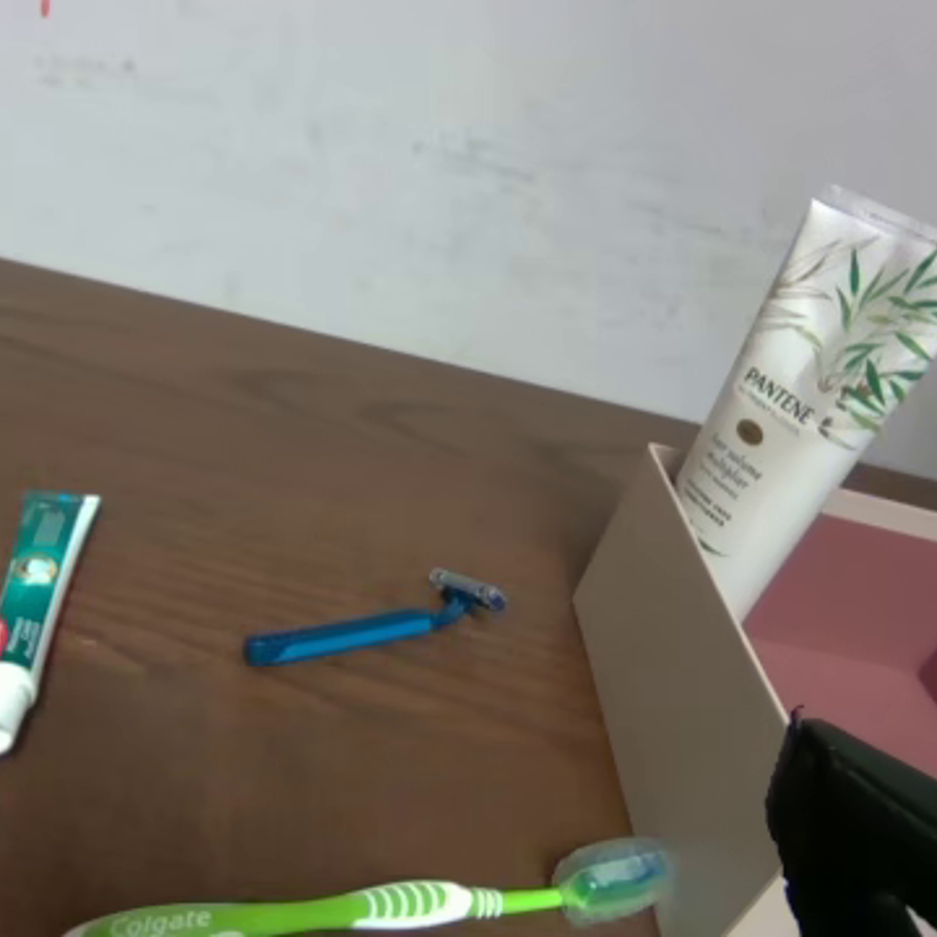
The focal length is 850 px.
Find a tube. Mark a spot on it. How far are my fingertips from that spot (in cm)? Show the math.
Where the fingertips would meet: at (343, 770), depth ~ 9.5 cm
Tube: at (881, 285), depth ~ 27.9 cm
Forward = object depth - fingertip depth = 27.9 - 9.5 = 18.4 cm
Right of the fingertips ~ 17.7 cm
Down from the fingertips ~ -9.6 cm
Straight-line distance = sqrt(forward**2 + right**2 + down**2) = sqrt(18.4**2 + 17.7**2 + (-9.6)**2) = 27.3 cm
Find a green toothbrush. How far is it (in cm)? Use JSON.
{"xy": [610, 886], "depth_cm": 26.8}
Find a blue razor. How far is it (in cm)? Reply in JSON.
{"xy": [274, 649], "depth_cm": 33.2}
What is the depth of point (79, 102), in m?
0.538
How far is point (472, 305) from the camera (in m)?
0.609
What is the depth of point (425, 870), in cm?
27.6
